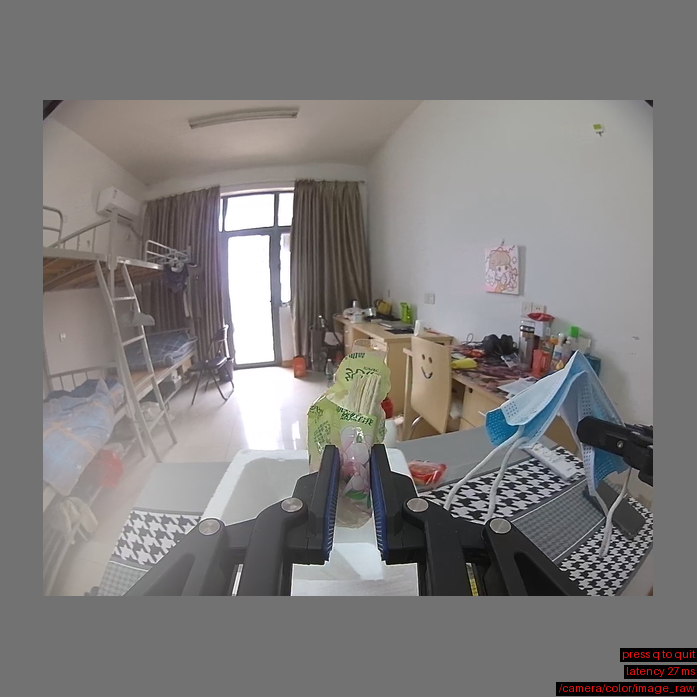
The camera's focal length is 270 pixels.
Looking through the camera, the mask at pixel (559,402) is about 12.0 centimeters away.
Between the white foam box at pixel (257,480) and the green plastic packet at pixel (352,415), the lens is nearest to the green plastic packet.
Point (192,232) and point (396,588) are 419.3 centimeters apart.
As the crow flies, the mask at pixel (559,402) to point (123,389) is 212.8 centimeters.
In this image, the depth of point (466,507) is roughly 35.4 centimeters.
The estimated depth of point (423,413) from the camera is 137.7 centimeters.
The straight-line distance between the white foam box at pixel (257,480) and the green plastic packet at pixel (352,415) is 19.7 centimeters.
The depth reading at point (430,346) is 122.8 centimeters.
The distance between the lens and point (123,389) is 139.8 centimeters.
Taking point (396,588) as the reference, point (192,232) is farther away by 304.0 centimeters.
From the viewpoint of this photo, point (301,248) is 360.6 centimeters away.
